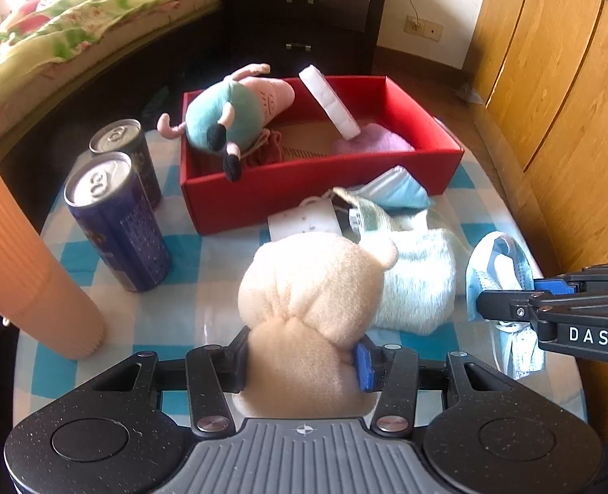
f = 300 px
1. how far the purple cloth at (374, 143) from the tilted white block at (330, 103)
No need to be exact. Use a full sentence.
From the purple cloth at (374, 143) to the tilted white block at (330, 103) it is 0.07 meters.
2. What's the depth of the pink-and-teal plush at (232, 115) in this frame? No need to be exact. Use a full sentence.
The z-distance from the camera to the pink-and-teal plush at (232, 115) is 0.22 meters.
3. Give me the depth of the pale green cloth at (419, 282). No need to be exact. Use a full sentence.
From where the picture was taken, the pale green cloth at (419, 282) is about 0.22 meters away.
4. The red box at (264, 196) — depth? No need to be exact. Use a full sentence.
The red box at (264, 196) is at a depth of 0.26 meters.
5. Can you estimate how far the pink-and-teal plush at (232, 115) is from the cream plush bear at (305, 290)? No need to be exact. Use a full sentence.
distance from the cream plush bear at (305, 290) to the pink-and-teal plush at (232, 115) is roughly 0.17 meters
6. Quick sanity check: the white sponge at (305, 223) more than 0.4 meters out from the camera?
No
